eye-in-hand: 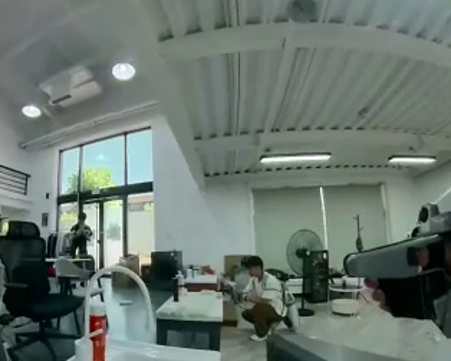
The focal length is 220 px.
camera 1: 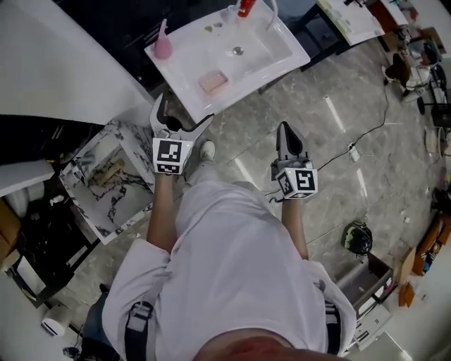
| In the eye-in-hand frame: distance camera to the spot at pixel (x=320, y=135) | 3.66 meters. |
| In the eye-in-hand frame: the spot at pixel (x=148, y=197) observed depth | 5.49 meters. |
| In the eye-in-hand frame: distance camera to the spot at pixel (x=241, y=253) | 4.96 meters. |
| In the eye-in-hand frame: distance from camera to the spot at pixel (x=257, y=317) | 2.44 meters. |
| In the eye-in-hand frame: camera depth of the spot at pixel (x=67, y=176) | 5.53 meters. |
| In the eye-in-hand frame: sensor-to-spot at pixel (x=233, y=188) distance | 5.41 meters. |
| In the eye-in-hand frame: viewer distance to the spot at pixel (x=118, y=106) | 5.38 meters. |
